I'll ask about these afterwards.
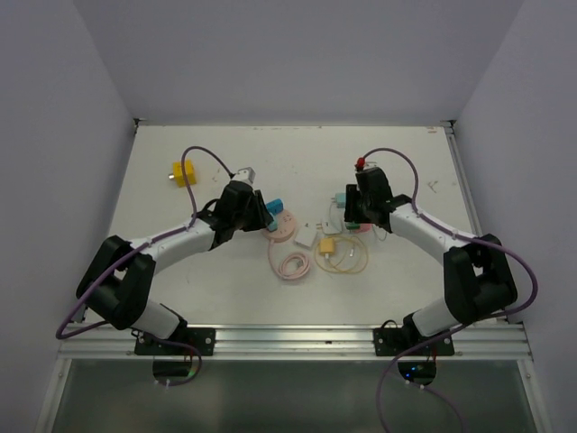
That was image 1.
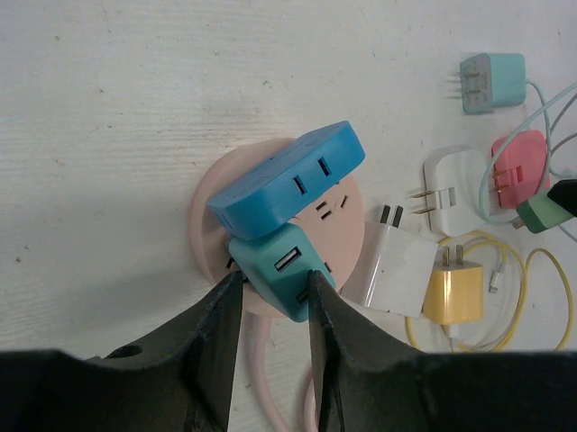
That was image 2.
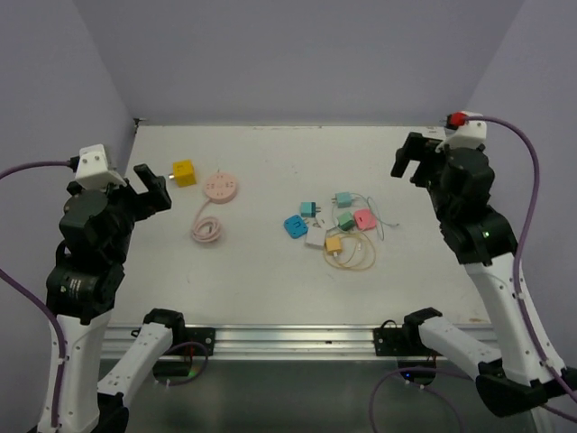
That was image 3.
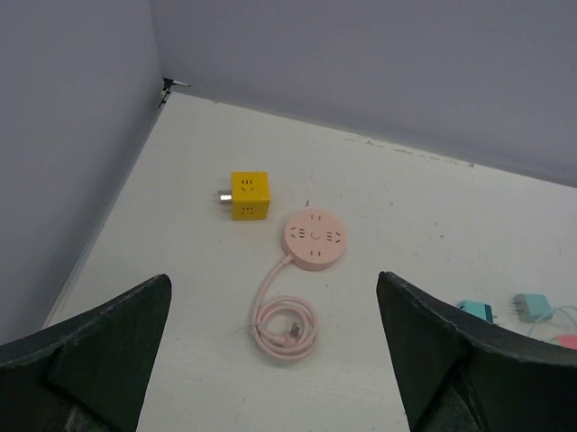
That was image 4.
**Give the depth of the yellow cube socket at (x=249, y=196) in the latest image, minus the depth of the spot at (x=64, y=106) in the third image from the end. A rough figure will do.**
15 inches

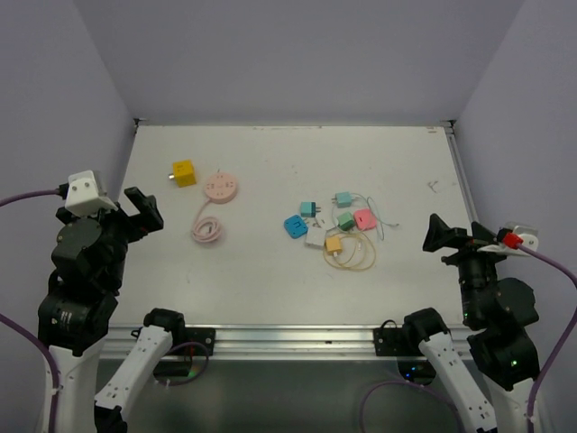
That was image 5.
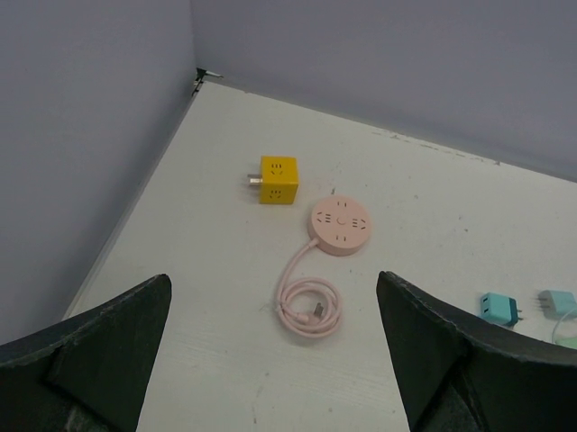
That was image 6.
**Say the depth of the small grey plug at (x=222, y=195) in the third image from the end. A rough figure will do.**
around 23 inches

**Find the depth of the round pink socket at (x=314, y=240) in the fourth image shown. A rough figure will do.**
around 22 inches

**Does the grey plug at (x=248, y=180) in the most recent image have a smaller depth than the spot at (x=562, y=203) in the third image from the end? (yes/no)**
yes

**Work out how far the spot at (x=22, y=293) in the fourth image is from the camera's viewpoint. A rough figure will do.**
around 17 inches

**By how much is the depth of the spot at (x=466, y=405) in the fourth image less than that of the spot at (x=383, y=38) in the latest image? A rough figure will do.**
22 inches

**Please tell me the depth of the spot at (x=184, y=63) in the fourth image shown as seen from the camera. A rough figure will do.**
around 28 inches

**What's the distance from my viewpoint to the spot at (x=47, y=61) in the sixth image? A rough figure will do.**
around 14 inches

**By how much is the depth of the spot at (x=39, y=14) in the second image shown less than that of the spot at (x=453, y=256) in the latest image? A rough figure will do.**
18 inches

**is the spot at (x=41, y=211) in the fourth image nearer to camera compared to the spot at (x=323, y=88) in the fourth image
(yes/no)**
yes

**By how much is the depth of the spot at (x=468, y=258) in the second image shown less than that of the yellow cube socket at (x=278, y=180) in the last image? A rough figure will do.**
10 inches

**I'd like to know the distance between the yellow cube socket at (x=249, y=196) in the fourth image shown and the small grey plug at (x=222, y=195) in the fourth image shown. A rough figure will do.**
around 2 inches

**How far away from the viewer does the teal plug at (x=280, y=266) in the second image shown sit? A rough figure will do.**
around 5 inches

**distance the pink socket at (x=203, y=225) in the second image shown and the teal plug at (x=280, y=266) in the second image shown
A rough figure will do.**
around 2 inches

